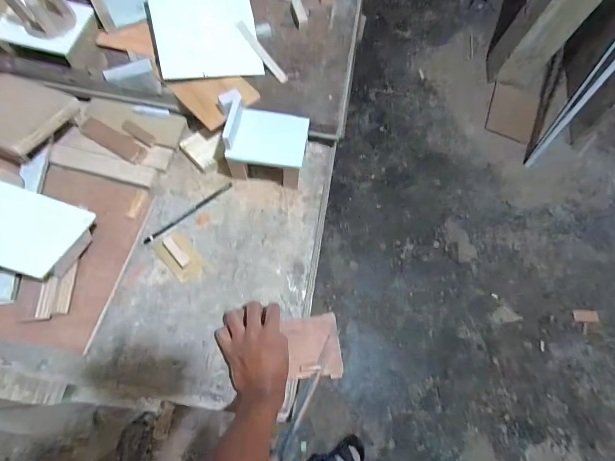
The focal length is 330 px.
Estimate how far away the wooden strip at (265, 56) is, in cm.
56.6
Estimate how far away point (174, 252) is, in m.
0.485
